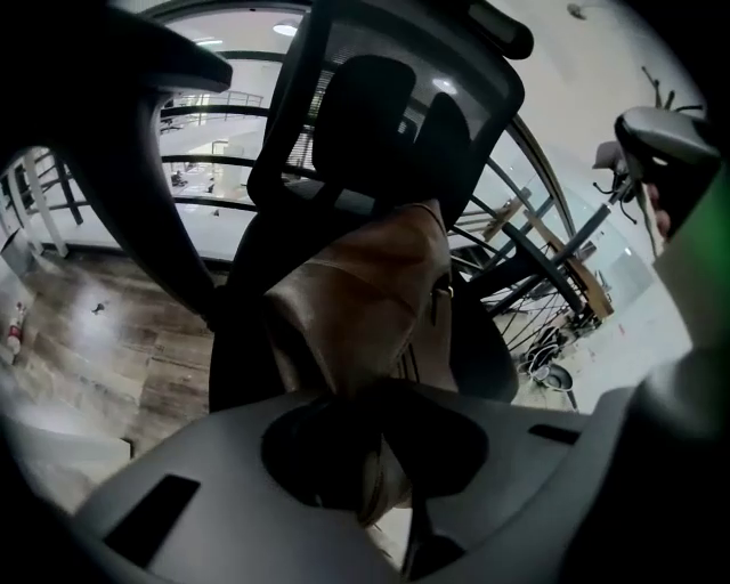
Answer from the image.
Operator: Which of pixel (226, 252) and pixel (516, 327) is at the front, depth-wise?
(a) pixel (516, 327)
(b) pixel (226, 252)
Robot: b
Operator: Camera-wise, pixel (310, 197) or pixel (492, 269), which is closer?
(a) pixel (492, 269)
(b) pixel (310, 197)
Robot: b
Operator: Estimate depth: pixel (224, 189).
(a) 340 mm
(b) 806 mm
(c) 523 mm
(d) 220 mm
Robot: c
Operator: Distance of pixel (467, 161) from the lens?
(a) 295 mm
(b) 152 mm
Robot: a
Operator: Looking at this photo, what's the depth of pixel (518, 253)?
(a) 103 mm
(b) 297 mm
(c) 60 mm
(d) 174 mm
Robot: b
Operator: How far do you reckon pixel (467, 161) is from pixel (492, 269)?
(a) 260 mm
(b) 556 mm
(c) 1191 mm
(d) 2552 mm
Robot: a
